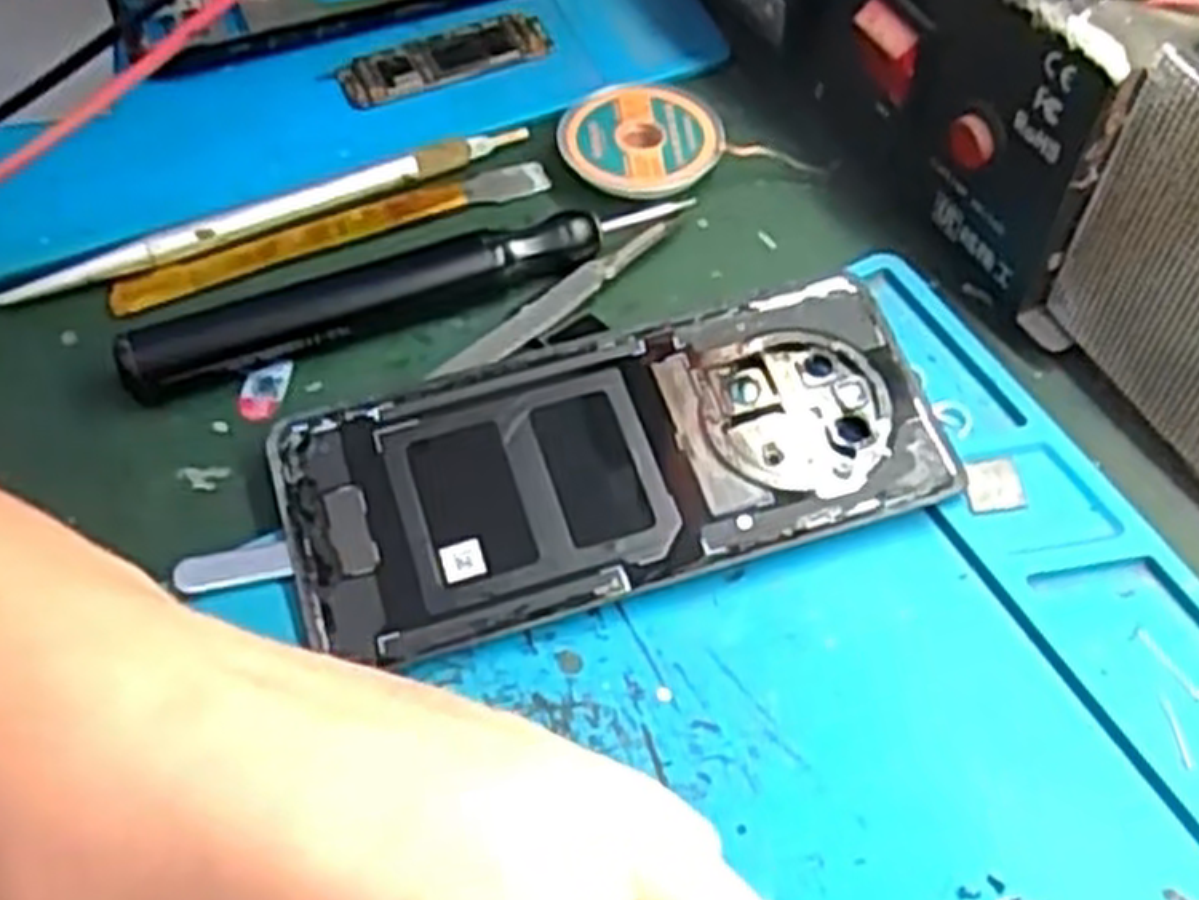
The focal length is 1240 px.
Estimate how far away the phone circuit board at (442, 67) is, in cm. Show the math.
Opposite edges: (339, 89), (545, 28)
Physical size across the view ≈ 6.5 cm
Apparent size = √((545 - 339)² + (89 - 28)²) = 215 px
Depth = focal length · physical size / apparent size = 1240 · 6.5 / 215 = 37.5 cm
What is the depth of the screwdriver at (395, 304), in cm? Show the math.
Opposite edges: (117, 377), (683, 206)
Physical size across the view ≈ 15.4 cm
Apparent size = √((683 - 117)² + (377 - 206)²) = 591 px
Depth = focal length · physical size / apparent size = 1240 · 15.4 / 591 = 32.3 cm
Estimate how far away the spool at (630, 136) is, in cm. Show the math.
Opposite edges: (556, 143), (726, 143)
Physical size across the view ≈ 4.9 cm
Apparent size = 726 - 556 = 170 px
Depth = focal length · physical size / apparent size = 1240 · 4.9 / 170 = 35.7 cm
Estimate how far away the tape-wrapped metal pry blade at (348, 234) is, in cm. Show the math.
Opposite edges: (109, 303), (544, 170)
Physical size across the view ≈ 12.6 cm
Apparent size = √((544 - 109)² + (303 - 170)²) = 455 px
Depth = focal length · physical size / apparent size = 1240 · 12.6 / 455 = 34.3 cm
